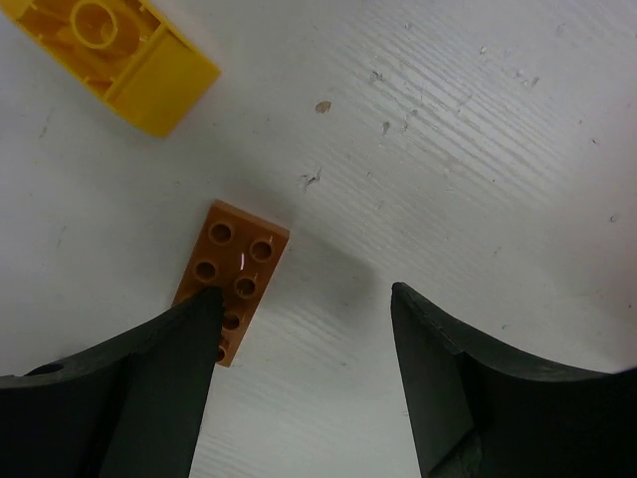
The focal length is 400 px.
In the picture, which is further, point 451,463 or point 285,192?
point 285,192

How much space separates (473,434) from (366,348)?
10.7 cm

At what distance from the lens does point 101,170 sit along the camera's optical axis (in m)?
0.147

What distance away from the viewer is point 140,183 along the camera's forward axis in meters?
0.149

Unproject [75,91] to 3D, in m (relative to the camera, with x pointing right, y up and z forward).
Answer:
(-0.087, 0.054, 0.138)

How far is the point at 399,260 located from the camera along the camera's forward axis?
0.163m

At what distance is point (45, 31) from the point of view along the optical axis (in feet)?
0.376

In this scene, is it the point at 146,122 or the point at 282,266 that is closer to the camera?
the point at 146,122

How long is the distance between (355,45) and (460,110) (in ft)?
0.149

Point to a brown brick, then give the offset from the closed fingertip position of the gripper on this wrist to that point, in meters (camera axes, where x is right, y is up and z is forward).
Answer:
(228, 274), offset (-0.030, 0.007, 0.000)

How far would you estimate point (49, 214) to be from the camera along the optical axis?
151 millimetres

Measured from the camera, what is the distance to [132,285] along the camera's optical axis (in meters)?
0.161

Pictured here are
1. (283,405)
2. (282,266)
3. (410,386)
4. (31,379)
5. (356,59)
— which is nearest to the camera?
(31,379)

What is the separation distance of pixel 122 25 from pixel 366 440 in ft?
0.643

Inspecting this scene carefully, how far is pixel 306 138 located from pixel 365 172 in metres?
0.026

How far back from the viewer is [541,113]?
0.486 feet

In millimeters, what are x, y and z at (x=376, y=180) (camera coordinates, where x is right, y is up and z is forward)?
(22, 24, 153)

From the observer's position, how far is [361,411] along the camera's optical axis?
18.6 centimetres
